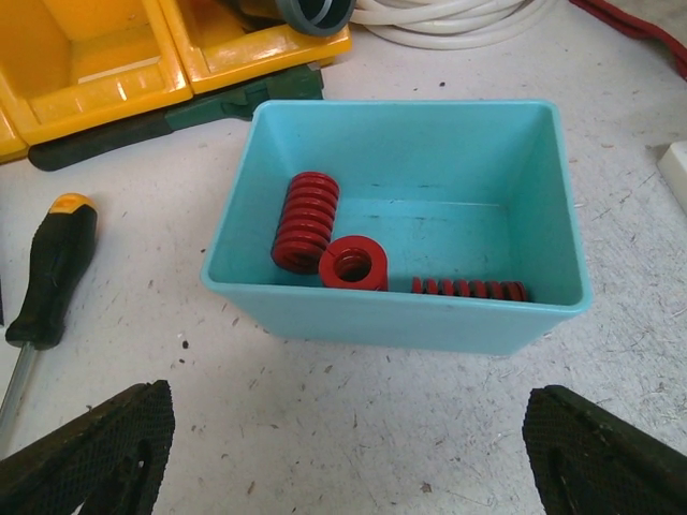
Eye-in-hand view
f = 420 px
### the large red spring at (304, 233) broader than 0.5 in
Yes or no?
yes

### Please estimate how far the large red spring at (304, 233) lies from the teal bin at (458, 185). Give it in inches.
approximately 3.7 in

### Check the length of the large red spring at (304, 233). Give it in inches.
approximately 2.2 in

